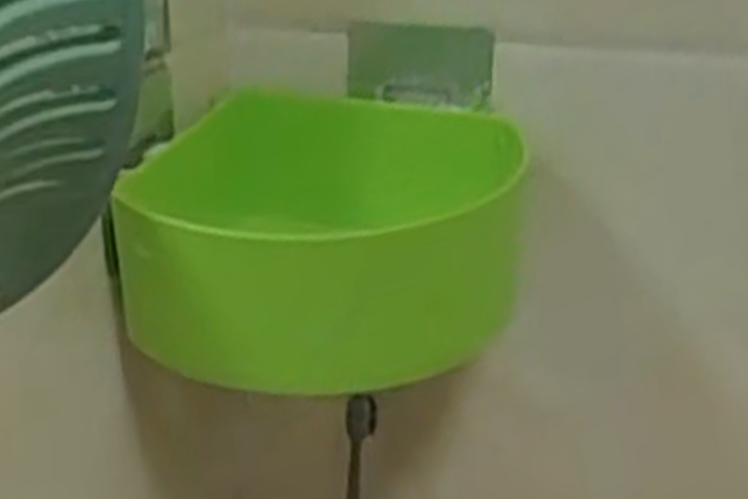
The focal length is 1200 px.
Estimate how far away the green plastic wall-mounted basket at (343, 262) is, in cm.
58.7
